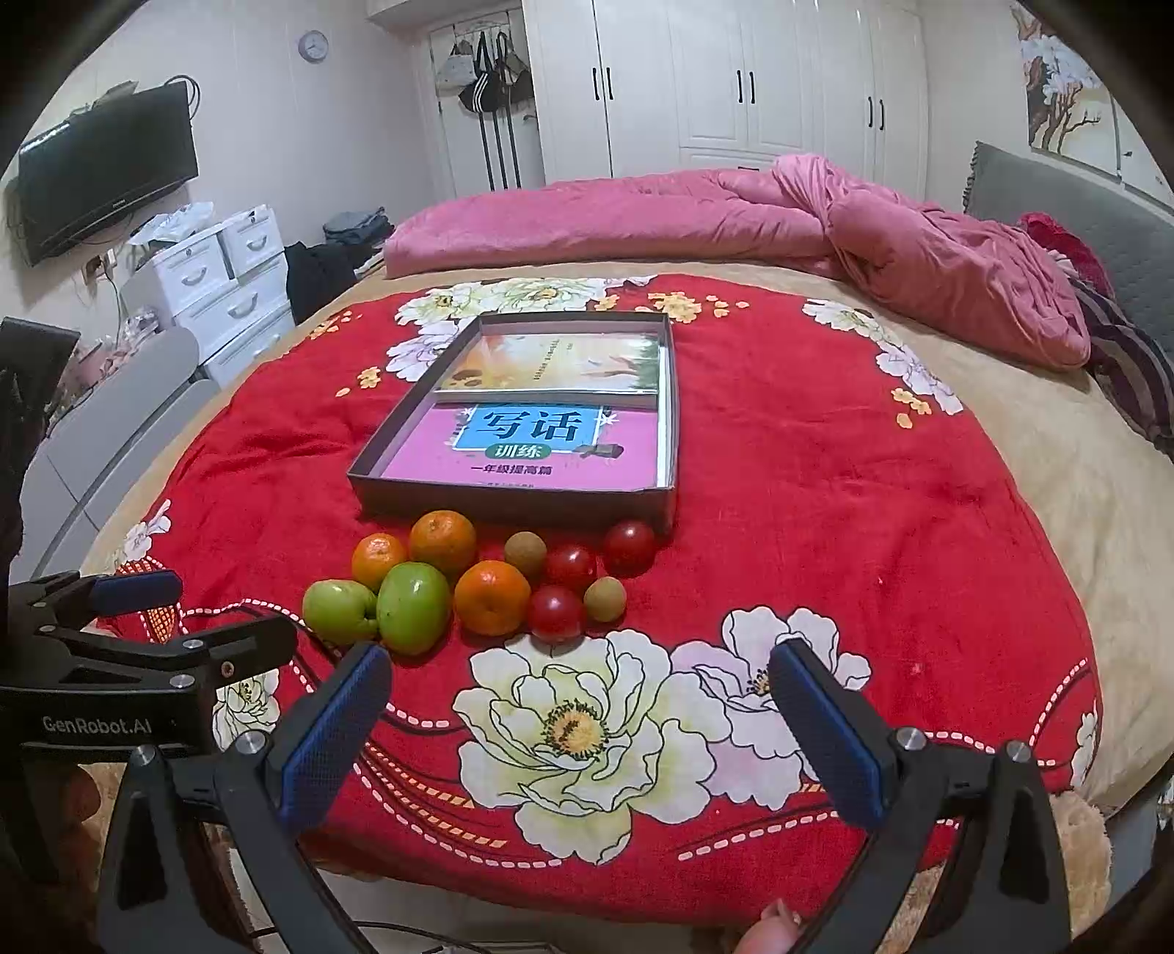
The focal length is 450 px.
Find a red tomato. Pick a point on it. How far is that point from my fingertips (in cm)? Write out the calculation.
Where the fingertips would meet: pixel (585, 637), depth: about 12.9 cm
Red tomato: pixel (556, 610), depth: about 23.0 cm
Forward = object depth - fingertip depth = 23.0 - 12.9 = 10.1 cm
Right of the fingertips: about -1.4 cm
Down from the fingertips: about 1.4 cm
Total distance = sqrt(forward^2 + right^2 + down^2) = sqrt(10.1^2 + (-1.4)^2 + 1.4^2) = 10.3 cm
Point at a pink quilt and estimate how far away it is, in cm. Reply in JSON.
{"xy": [902, 260], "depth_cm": 46.8}
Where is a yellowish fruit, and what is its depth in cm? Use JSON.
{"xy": [605, 601], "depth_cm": 23.6}
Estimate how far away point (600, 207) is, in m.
0.753
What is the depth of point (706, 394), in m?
0.379
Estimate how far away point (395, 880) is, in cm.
17.4
